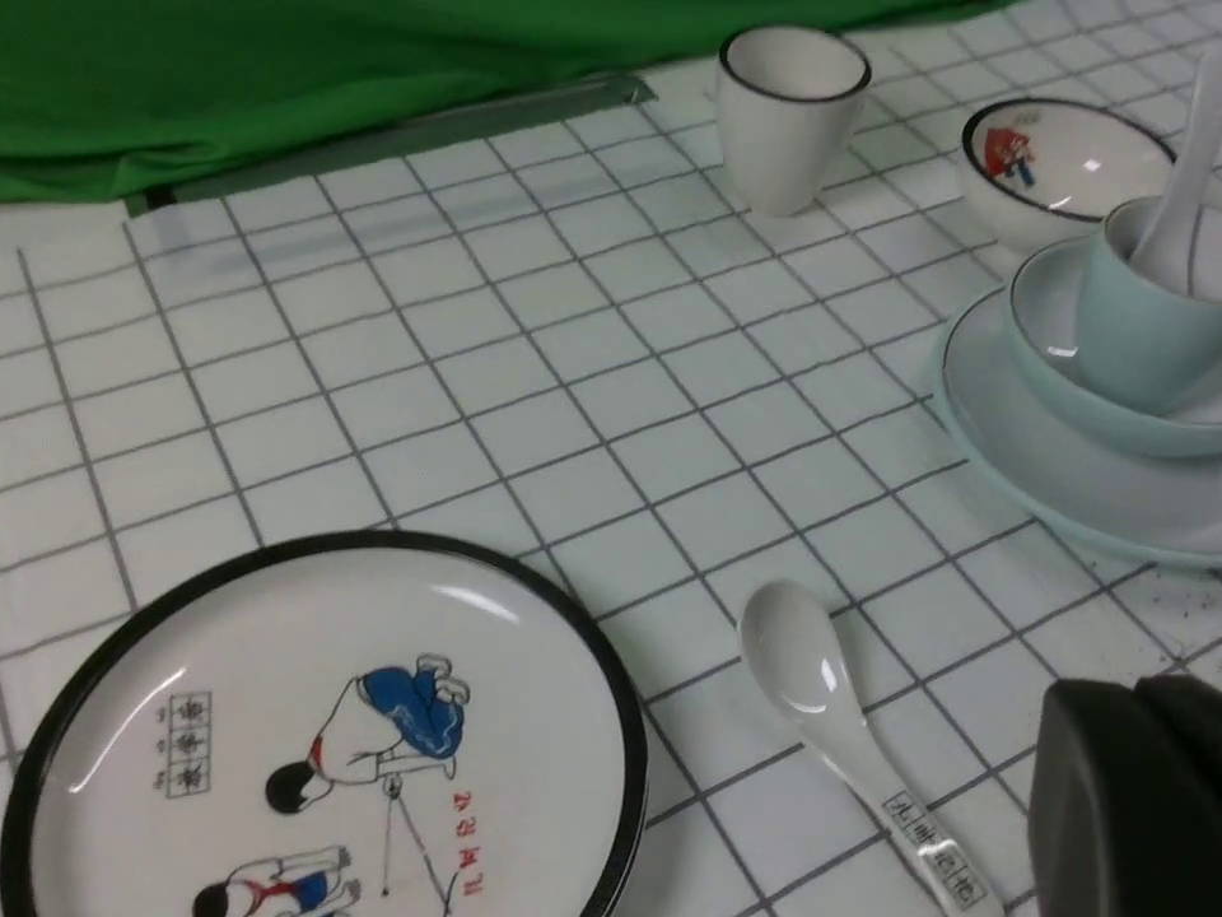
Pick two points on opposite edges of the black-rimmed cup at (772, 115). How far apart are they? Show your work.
True span ≈ 6.9 cm
Edges: (715, 96), (845, 140)
Span in pixels = √((845 − 715)² + (140 − 96)²) = 137 px
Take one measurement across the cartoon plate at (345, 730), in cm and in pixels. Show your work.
True span ≈ 18.5 cm
Edges: (42, 724), (642, 724)
Span in pixels = 642 − 42 = 600 px
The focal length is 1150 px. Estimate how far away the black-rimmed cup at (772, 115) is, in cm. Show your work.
Depth = focal length × true span ÷ span in pixels = 1150 × 6.9 ÷ 137 = 57.9 cm
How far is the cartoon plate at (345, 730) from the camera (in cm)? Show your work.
Depth = focal length × true span ÷ span in pixels = 1150 × 18.5 ÷ 600 = 35.5 cm
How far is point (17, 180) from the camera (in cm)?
56.4
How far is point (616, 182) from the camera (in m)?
0.621
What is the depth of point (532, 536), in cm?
45.2
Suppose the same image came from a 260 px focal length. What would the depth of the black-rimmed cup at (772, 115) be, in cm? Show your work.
Depth = focal length × true span ÷ span in pixels = 260 × 6.9 ÷ 137 = 13.1 cm
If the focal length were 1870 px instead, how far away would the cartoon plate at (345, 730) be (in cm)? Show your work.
Depth = focal length × true span ÷ span in pixels = 1870 × 18.5 ÷ 600 = 57.7 cm
